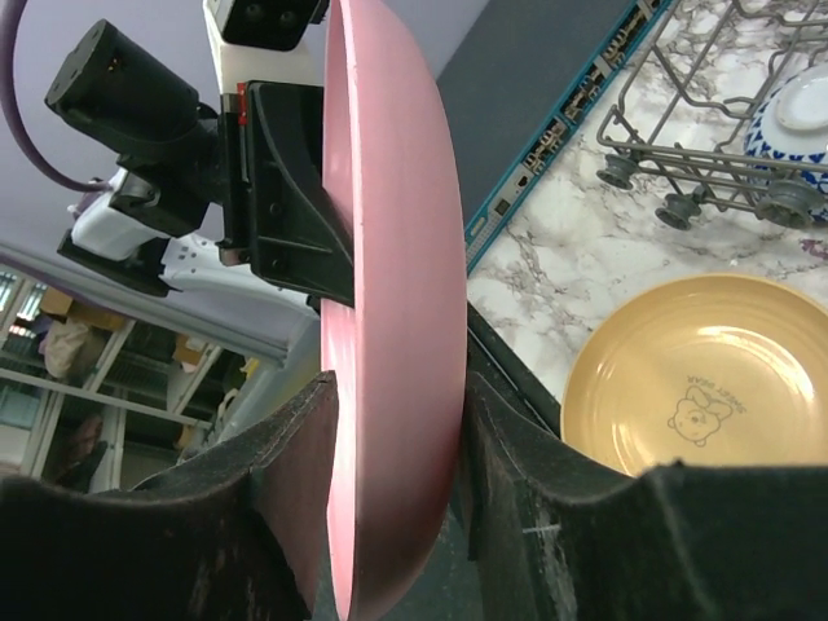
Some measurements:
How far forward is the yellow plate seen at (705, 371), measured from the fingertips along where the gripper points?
about 121 millimetres

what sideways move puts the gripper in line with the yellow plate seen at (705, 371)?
right by 214 millimetres

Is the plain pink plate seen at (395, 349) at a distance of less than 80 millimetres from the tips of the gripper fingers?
yes

